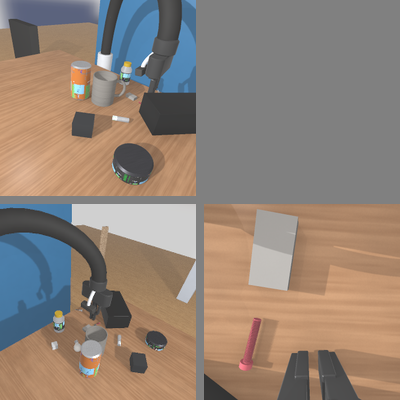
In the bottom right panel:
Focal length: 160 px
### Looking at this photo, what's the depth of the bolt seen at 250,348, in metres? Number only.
0.097

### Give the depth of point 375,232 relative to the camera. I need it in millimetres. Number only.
94

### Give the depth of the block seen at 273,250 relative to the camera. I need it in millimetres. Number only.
84

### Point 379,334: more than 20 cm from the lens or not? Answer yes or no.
No.

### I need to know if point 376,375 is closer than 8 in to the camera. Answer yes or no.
Yes.

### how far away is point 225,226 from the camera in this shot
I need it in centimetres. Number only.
9.3

